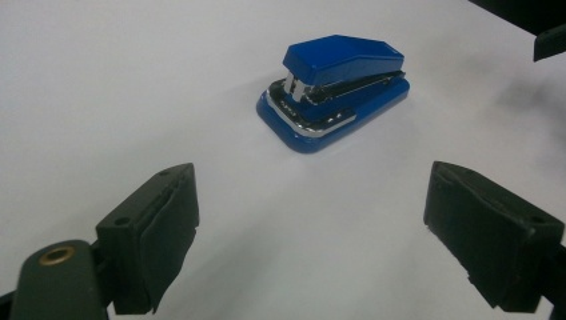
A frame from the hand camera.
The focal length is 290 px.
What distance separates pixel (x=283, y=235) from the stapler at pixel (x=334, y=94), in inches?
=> Best guess: 4.0 in.
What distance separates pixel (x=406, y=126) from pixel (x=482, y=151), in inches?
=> Best guess: 2.6 in.
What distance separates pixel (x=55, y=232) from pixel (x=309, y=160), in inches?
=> Best guess: 5.4 in.
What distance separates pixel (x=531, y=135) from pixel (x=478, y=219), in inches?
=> Best guess: 10.2 in.
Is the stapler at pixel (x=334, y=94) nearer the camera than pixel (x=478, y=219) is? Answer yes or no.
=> no
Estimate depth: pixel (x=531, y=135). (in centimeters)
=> Pixel (x=531, y=135) sits about 26.0 cm away.
